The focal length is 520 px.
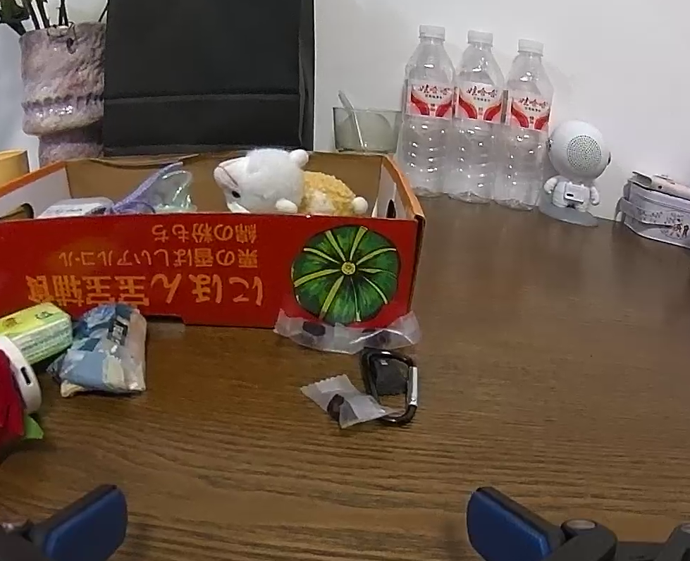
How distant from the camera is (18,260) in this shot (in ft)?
0.932

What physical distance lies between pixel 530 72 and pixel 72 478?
2.159 feet

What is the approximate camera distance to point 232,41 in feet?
1.852

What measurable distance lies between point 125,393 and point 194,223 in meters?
0.099

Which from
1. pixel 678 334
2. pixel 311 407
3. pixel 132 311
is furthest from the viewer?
pixel 678 334

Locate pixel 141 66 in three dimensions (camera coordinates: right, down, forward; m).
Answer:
(-0.244, -0.276, 0.582)

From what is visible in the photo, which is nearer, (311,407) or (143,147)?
(311,407)

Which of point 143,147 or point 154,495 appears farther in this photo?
point 143,147

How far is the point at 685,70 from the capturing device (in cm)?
60.8

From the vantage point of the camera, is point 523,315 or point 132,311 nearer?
point 132,311

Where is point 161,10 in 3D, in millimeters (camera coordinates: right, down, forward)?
(-213, -343, 559)

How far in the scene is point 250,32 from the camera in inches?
21.96

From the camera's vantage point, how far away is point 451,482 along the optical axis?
19.9 cm

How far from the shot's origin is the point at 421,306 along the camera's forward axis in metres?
0.354

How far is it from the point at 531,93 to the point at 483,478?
55.2 centimetres

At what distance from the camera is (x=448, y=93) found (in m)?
0.623

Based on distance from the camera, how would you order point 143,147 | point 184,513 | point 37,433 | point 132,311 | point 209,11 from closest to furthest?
point 184,513 < point 37,433 < point 132,311 < point 209,11 < point 143,147

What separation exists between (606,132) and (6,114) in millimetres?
933

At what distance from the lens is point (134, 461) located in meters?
0.196

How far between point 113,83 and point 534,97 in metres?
0.526

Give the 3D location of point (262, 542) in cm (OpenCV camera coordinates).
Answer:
(-2.8, 9.0, 16.4)

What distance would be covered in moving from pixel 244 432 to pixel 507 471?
0.383 feet

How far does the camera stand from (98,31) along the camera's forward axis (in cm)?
59.6
